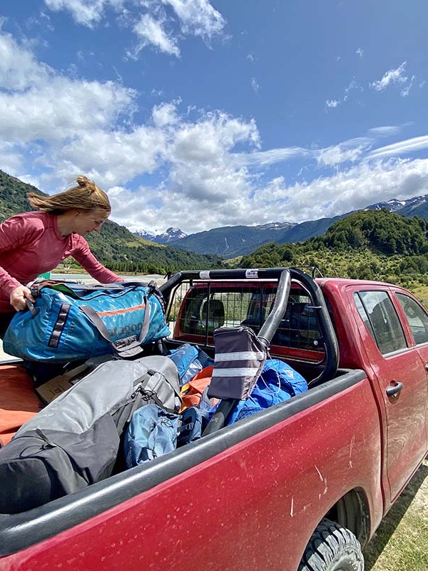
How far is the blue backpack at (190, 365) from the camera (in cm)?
274.8
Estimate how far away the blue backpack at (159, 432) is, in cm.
157.0
